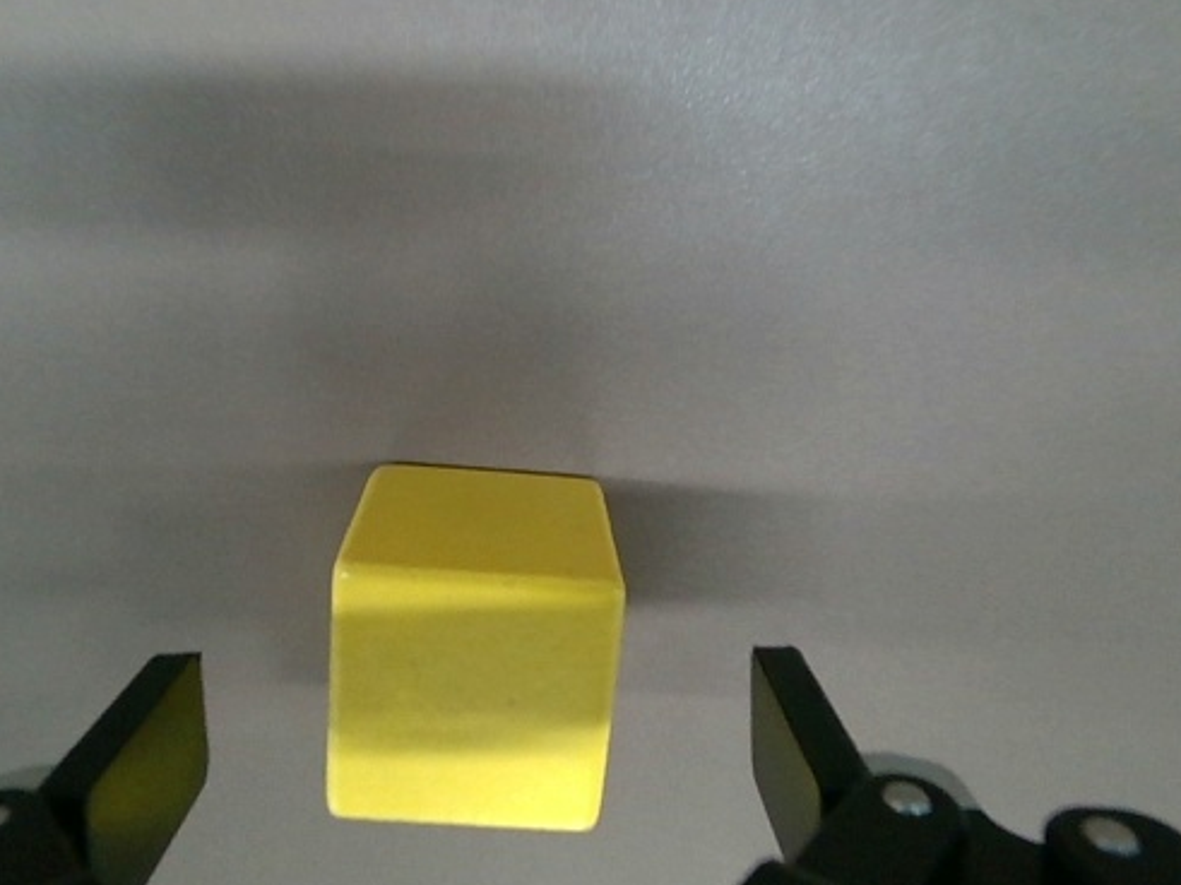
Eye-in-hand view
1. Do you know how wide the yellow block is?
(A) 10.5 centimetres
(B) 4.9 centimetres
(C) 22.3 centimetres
(B) 4.9 centimetres
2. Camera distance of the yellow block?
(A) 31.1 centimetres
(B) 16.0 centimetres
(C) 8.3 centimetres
(B) 16.0 centimetres
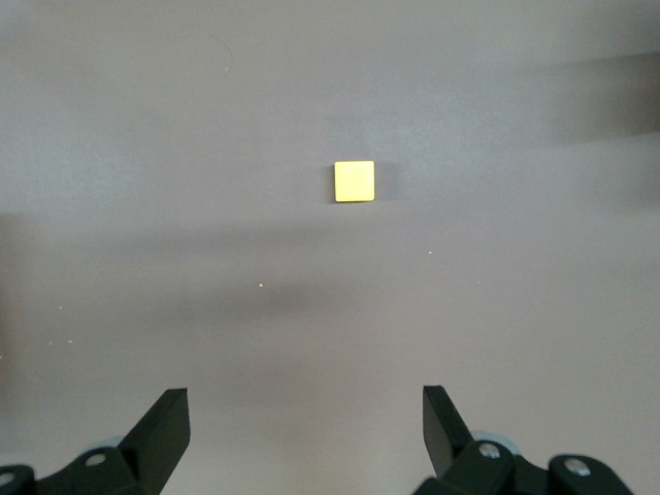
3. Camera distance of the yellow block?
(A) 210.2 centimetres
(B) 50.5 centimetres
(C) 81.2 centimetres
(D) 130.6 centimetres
(B) 50.5 centimetres
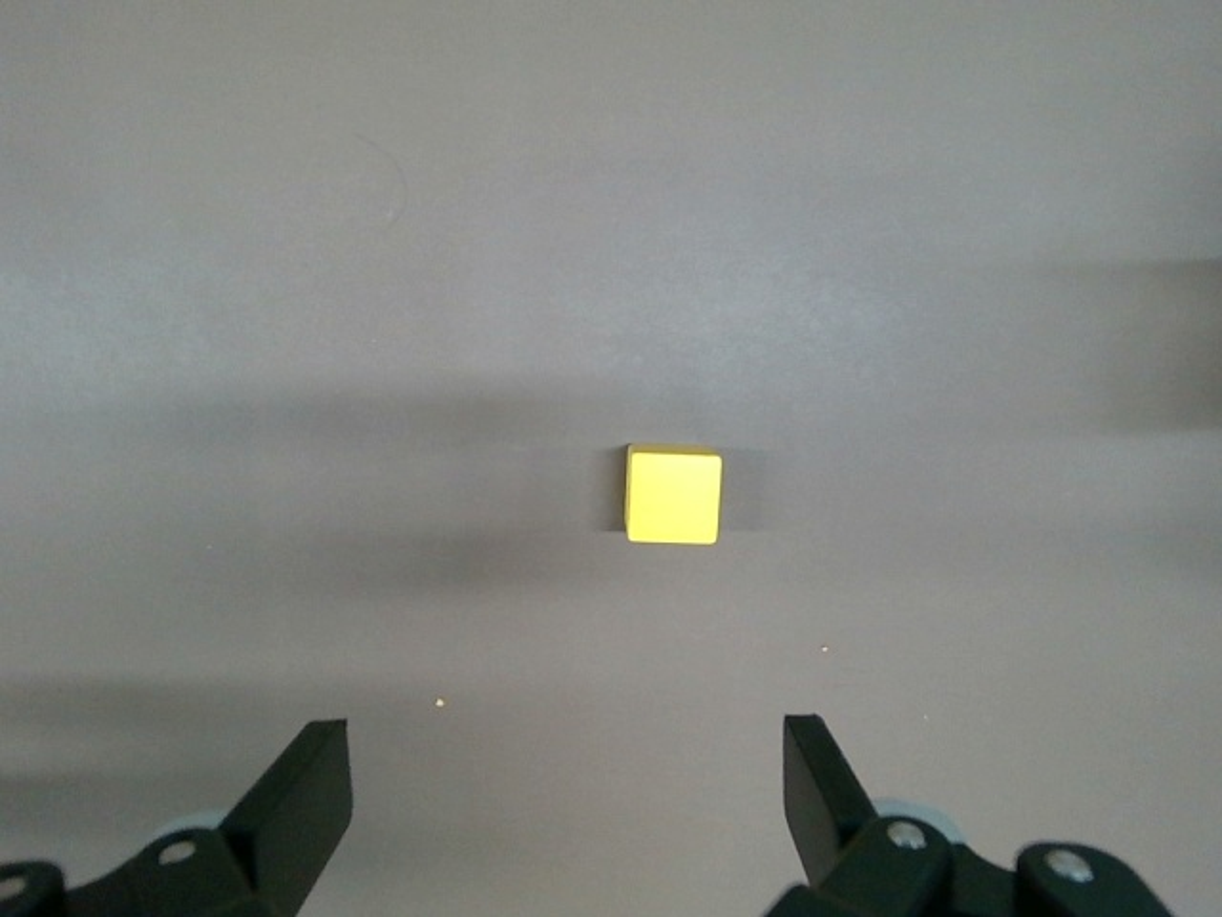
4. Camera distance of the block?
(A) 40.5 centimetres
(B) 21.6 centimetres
(A) 40.5 centimetres
